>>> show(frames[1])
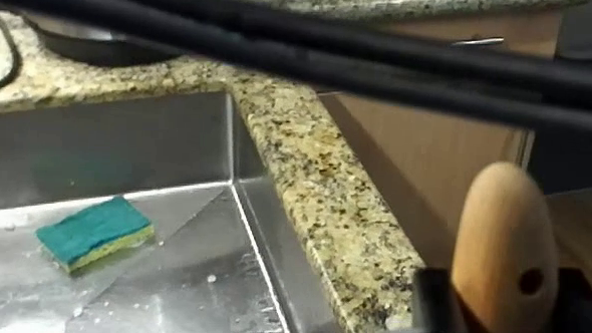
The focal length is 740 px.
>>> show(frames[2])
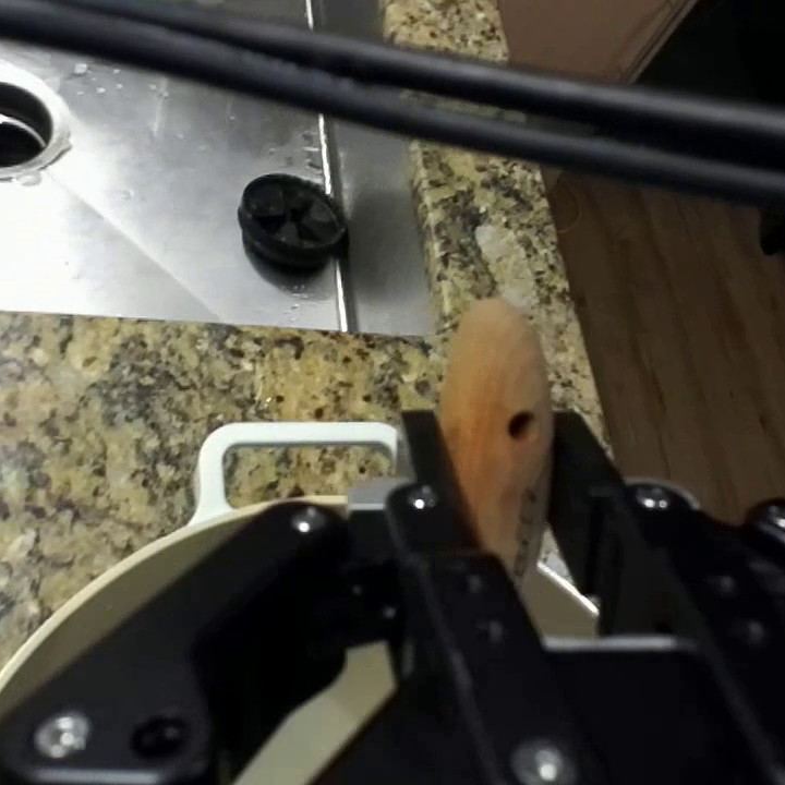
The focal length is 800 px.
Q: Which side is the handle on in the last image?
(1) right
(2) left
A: 2
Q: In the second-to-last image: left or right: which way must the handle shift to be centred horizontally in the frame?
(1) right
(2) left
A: 2
